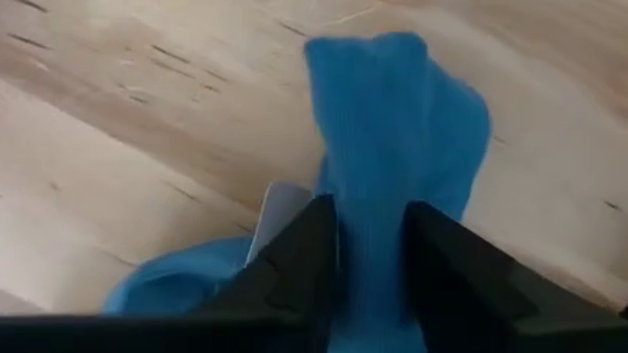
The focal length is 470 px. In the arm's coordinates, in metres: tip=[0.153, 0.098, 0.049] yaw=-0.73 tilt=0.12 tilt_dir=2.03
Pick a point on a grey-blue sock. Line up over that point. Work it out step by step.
Grey-blue sock: pixel (393, 121)
Where the gripper would land: (374, 217)
Offset right in the image: about 0.004 m
Offset up in the image: about 0.022 m
Image right, in the arm's axes = (cos(yaw), sin(yaw)) = (cos(-0.73), sin(-0.73)) = (0.745, -0.667)
Image up, in the arm's axes = (-sin(yaw), cos(yaw)) = (0.667, 0.745)
Move = offset right * image right + offset up * image up = 0.004 * (0.745, -0.667) + 0.022 * (0.667, 0.745) = (0.018, 0.014) m
Goal = tip + move = (0.153, 0.098) + (0.018, 0.014) = (0.171, 0.112) m
Length of the move = sqrt(0.018^2 + 0.014^2) = 0.023 m
Lined up before the move (within 0.02 m)? 0.023 >= 0.02, so no
